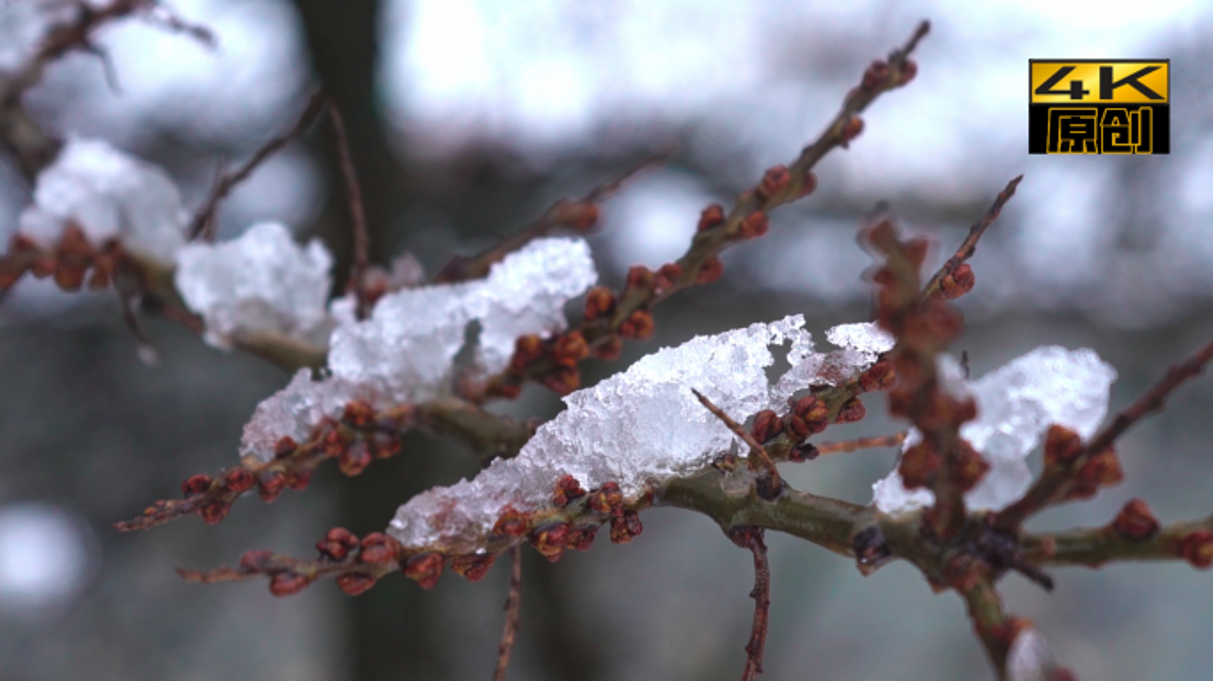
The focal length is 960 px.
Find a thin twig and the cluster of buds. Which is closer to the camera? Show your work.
Thin twig: pixel (538, 227), depth: about 13.9 cm
Cluster of buds: pixel (289, 465), depth: about 11.5 cm
Depths: 11.5 < 13.9
Closer: cluster of buds
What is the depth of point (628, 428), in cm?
11.0
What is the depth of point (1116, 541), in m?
0.082
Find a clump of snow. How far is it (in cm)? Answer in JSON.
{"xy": [616, 433], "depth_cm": 11.0}
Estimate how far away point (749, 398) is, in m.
0.113
